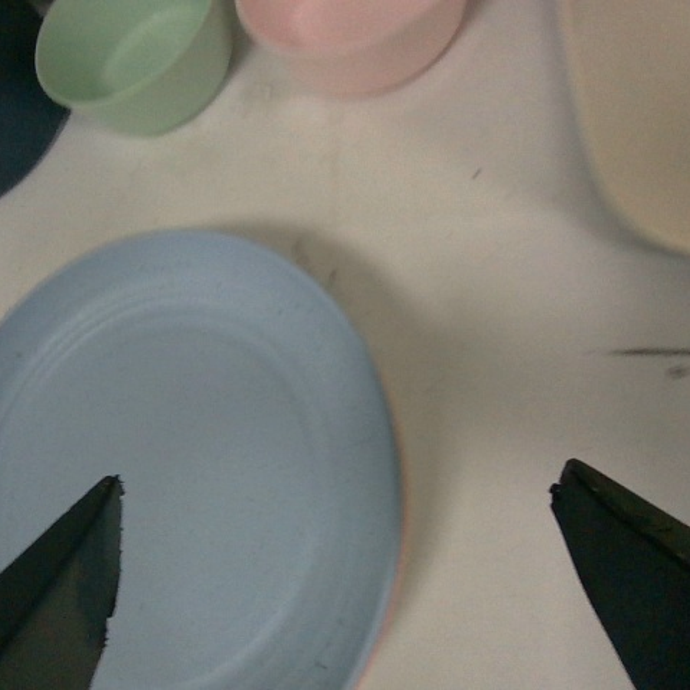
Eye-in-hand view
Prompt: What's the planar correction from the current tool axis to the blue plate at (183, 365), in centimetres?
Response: 4.8 centimetres left, 7.0 centimetres down

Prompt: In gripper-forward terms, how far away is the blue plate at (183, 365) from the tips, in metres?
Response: 0.153 metres

